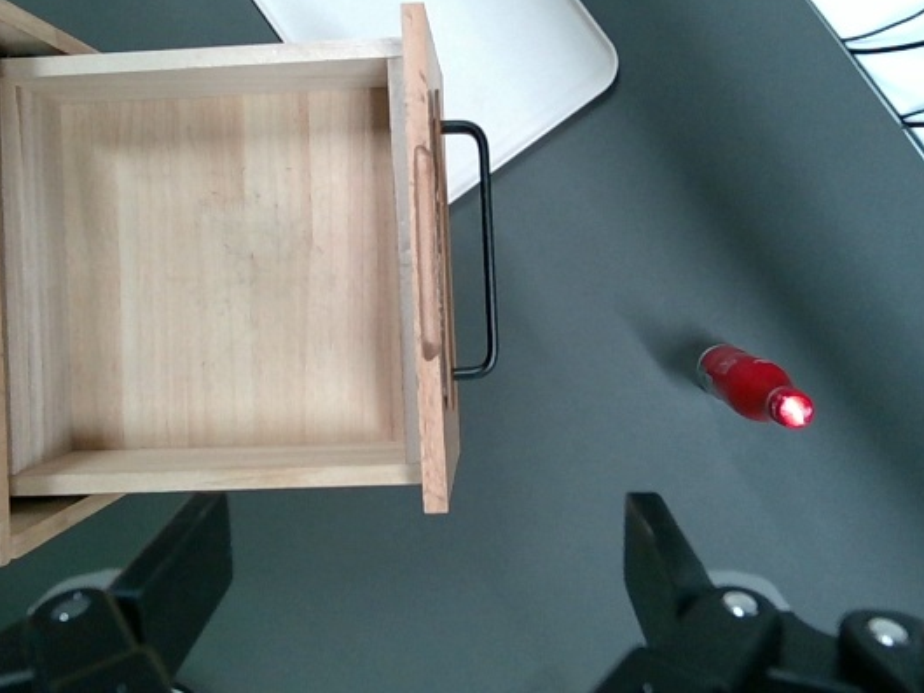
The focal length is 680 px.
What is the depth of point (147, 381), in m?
0.51
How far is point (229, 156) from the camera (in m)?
0.51
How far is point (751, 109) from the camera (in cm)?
67.3
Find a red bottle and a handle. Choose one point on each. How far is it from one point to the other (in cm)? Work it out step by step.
Red bottle: at (743, 379), depth ≈ 56.4 cm
Handle: at (451, 126), depth ≈ 43.4 cm
Gap across the image ≈ 30.5 cm
Depth gap = 56.4 - 43.4 = 13.0 cm
Total distance = √(gap across the image² + depth gap²) = √(30.5² + 13.0²) = 33.2 cm
